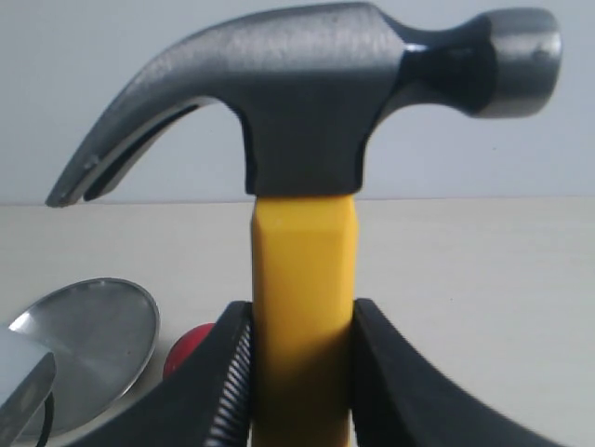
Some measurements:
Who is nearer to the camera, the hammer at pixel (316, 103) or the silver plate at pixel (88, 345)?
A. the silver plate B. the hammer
B
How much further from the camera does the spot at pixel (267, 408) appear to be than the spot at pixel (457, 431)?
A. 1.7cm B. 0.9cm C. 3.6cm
C
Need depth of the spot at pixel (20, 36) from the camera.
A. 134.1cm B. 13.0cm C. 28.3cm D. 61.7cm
D
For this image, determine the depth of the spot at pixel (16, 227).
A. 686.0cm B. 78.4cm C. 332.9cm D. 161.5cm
B
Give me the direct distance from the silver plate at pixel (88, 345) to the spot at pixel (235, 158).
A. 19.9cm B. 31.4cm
B
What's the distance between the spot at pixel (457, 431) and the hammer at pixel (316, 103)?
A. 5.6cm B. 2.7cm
A
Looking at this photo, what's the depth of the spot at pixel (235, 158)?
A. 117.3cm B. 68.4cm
B
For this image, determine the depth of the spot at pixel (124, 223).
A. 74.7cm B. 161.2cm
A
